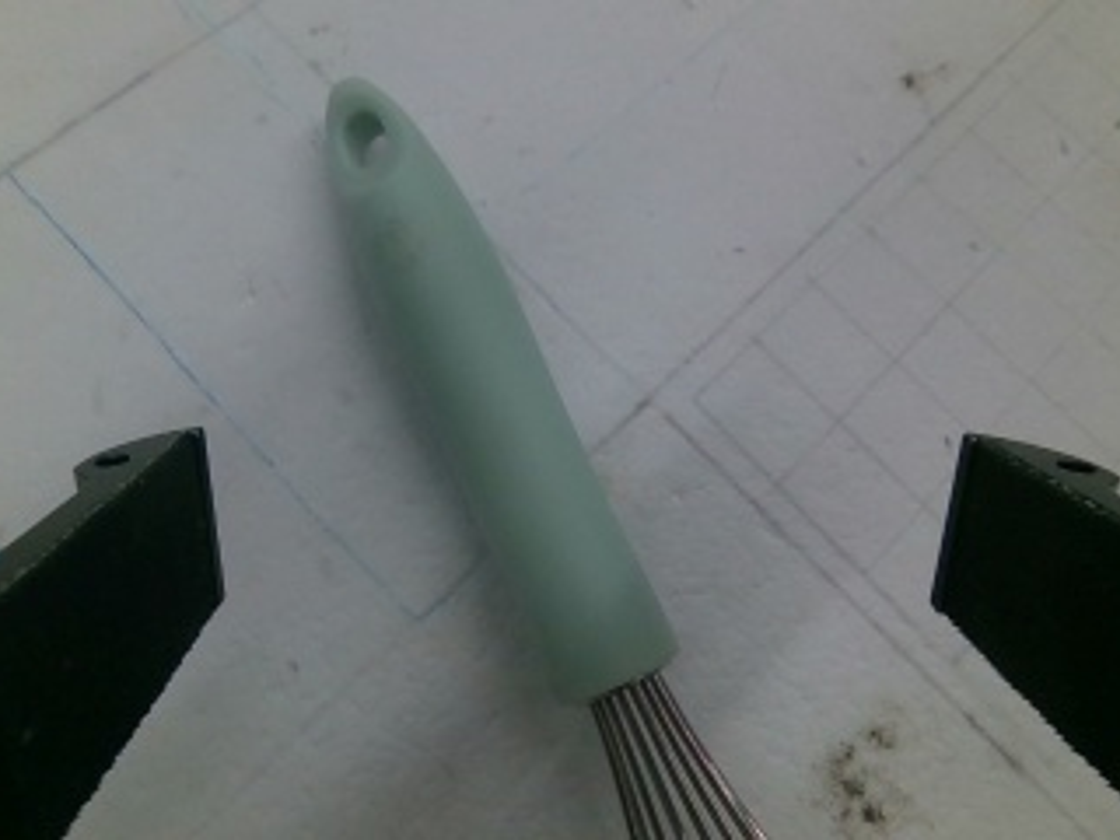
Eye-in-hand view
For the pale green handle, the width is 0.9in.
